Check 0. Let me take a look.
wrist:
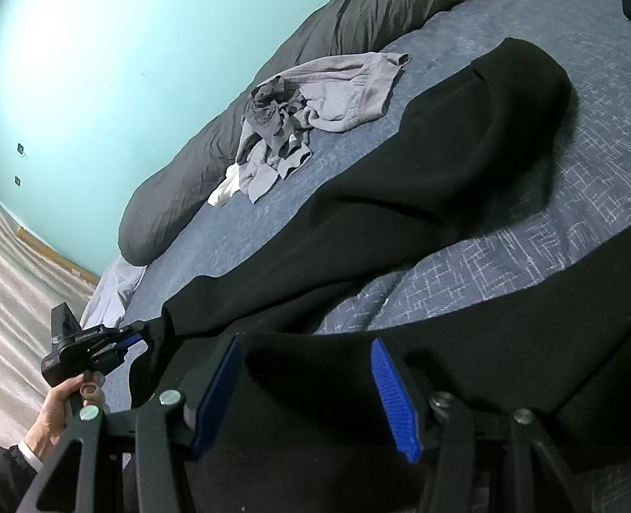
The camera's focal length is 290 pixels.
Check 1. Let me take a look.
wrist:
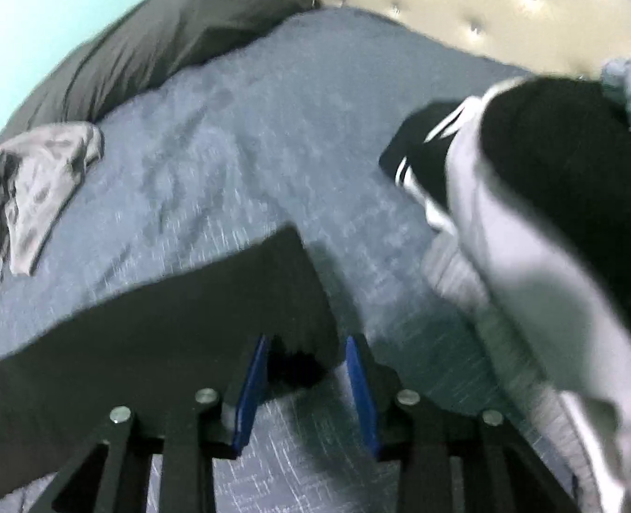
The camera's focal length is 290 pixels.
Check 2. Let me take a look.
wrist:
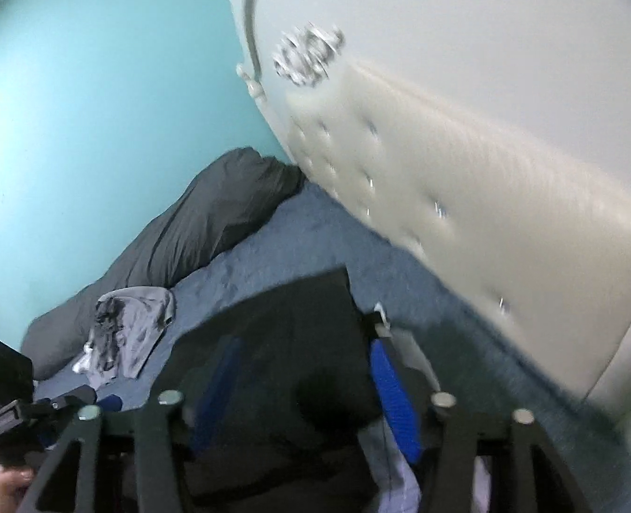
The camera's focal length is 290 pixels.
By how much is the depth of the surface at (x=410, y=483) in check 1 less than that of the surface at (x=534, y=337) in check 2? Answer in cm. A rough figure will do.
19 cm.
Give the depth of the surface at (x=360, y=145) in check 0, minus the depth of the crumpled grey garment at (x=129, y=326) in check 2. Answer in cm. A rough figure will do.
-49 cm.
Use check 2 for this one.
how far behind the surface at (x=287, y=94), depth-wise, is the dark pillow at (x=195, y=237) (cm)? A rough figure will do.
30 cm.
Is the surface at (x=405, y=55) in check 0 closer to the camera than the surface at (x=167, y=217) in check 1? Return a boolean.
False
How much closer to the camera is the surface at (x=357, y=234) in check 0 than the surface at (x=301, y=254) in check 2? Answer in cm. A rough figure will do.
52 cm.
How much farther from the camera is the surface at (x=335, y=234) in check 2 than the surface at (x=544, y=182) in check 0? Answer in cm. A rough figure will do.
57 cm.
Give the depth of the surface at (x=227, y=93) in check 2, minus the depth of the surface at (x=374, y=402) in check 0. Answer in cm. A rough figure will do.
93 cm.
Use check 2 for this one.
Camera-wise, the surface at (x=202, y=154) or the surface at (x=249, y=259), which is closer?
The surface at (x=249, y=259).
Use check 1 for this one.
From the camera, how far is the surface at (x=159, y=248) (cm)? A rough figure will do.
23 cm.
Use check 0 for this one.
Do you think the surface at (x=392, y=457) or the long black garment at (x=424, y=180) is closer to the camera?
The surface at (x=392, y=457).
